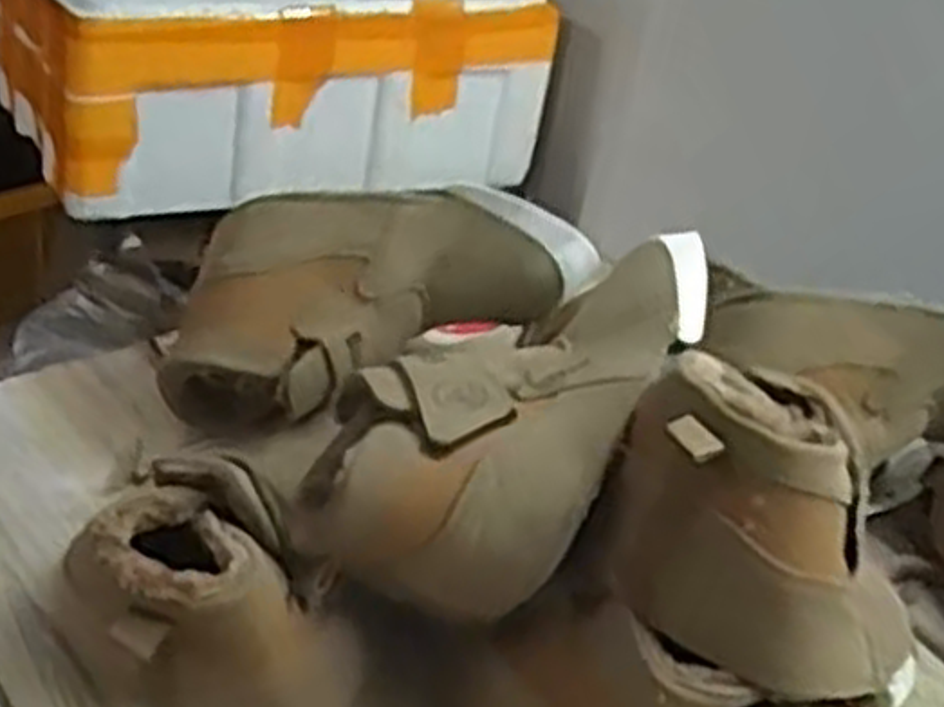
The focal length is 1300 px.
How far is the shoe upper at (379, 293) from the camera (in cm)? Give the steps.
Edges: (162, 394), (562, 220)
True size ≈ 26.7 cm
Size in the image = √((562 − 162)² + (394 − 220)²) = 436 px
Depth = focal length × true size ÷ size in the image = 1300 × 26.7 ÷ 436 = 79.6 cm
